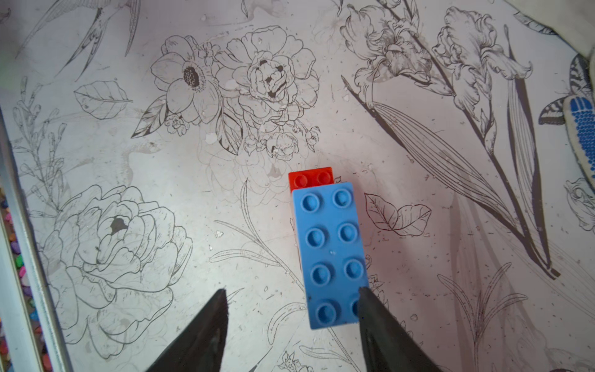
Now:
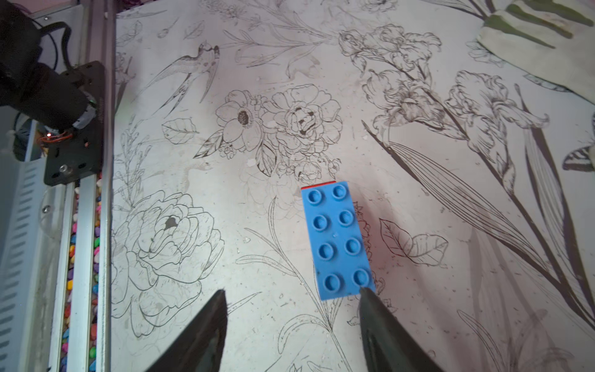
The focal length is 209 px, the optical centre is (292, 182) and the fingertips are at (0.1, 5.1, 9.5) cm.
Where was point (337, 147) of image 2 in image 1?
[314, 112]
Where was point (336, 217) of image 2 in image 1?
[336, 231]
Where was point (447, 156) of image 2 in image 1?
[432, 115]
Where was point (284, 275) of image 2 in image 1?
[266, 267]
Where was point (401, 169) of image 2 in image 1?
[386, 134]
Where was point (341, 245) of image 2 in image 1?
[340, 264]
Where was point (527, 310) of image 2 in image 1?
[496, 264]
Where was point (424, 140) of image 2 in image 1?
[410, 98]
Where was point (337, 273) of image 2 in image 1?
[333, 301]
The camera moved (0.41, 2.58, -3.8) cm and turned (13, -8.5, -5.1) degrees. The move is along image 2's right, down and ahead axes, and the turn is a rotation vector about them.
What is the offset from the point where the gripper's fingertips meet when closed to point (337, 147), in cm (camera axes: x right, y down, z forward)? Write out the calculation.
Match in image 1: (314, 112)
Lens distortion: small, but non-square pixels can throw off triangulation
Depth by eye ≈ 25.6 cm
Right of the camera ≈ 5.5 cm
Down from the camera ≈ -4.0 cm
Offset = (right, down, depth) − fingertips = (5.5, -4.0, 25.6) − (0.1, 5.1, 9.5) = (5.4, -9.1, 16.1) cm
Between the fingers? no
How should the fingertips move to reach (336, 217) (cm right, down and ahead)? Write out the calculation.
Match in image 1: (336, 231)
Lens distortion: small
Without the rotation = (336, 231) rotated by (-13, 8.5, 5.1) degrees = (368, 294)
Shift in y = 294 − 217 = 77 px
Pixels from centre = 294 − 182 = 112 px
Depth = (focal length × move down − pixels from centre × move ahead) ÷ shift = (209 × 2.58 − 112 × (-3.8)) ÷ 77 = (539.22 − (-425.6)) ÷ 77 = 964.82 ÷ 77 = 12.5 cm
Right of the camera ≈ 2.6 cm
Down from the camera ≈ 1.9 cm
Offset = (right, down, depth) − fingertips = (2.6, 1.9, 12.5) − (0.1, 5.1, 9.5) = (2.5, -3.2, 3.0) cm
Between the fingers? no
